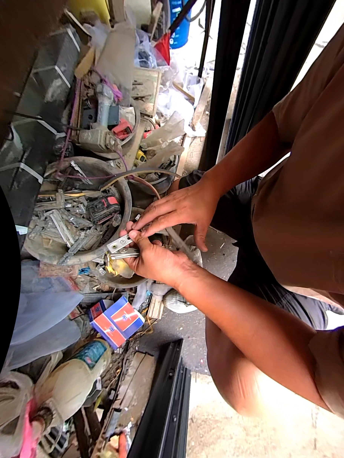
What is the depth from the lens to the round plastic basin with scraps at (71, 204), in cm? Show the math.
Opposite edges: (109, 164), (46, 263)
Physical size across the view: about 42.3 cm
Size in pixels = sqrt((109 - 46)^2 + (263 - 164)^2) = 117 px
Focal length: about 150 px
Depth = focal length * physical size / size in pixels = 150 * 42.3 / 117 = 54.2 cm
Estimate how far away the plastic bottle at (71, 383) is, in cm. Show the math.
Opposite edges: (110, 347), (32, 425)
Physical size across the view: about 41.3 cm
Size in pixels = sqrt((110 - 32)^2 + (425 - 347)^2) = 110 px
Depth = focal length * physical size / size in pixels = 150 * 41.3 / 110 = 56.3 cm
